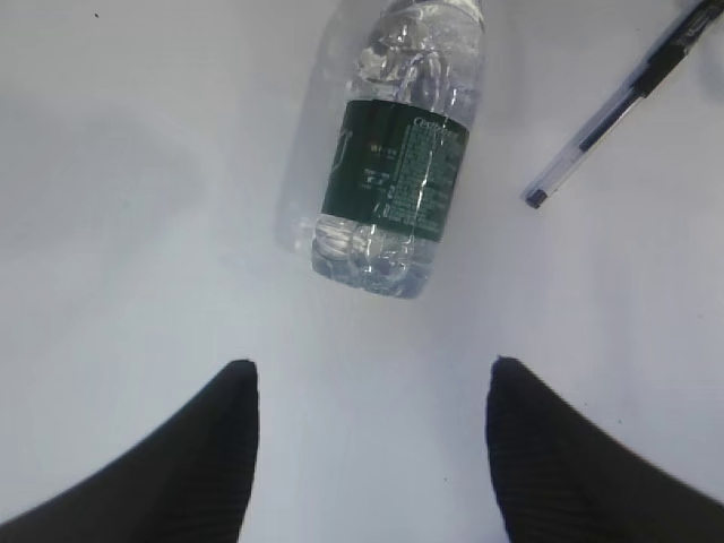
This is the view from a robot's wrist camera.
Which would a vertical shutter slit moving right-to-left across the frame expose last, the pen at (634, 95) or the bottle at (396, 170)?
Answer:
the bottle
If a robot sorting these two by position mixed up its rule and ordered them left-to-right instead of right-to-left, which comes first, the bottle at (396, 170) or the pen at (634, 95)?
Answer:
the bottle
